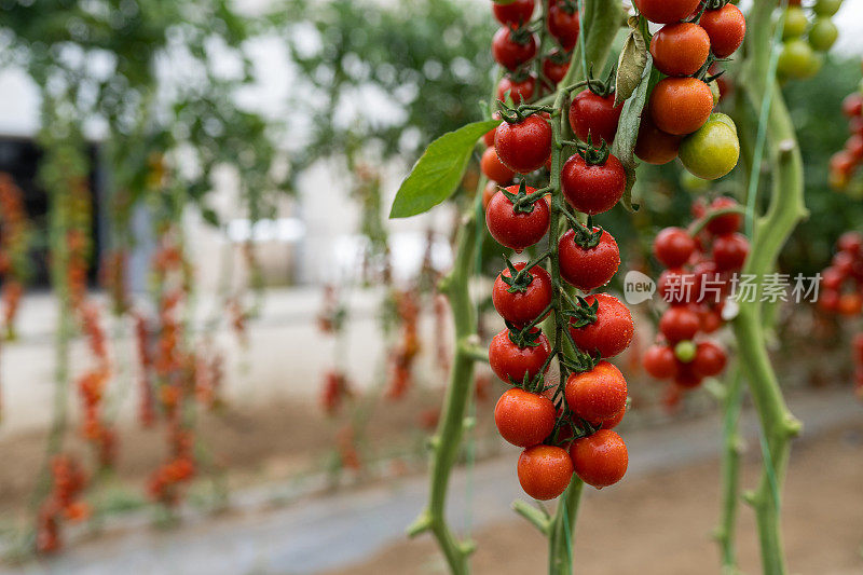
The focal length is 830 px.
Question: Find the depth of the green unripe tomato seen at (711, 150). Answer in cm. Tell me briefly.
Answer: It's 38.2 centimetres away.

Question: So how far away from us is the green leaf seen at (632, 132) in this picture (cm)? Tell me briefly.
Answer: Estimated at 37.0 centimetres.

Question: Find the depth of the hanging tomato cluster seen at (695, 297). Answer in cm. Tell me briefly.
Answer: Looks like 64.8 centimetres.

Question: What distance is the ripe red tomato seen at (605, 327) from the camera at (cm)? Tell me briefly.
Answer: 38.2 centimetres, roughly.

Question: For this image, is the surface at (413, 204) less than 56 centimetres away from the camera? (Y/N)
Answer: Y

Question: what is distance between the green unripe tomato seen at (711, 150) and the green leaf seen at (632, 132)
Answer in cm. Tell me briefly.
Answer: About 4.1 centimetres apart.

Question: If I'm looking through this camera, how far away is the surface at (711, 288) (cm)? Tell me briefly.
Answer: Maybe 66.2 centimetres.

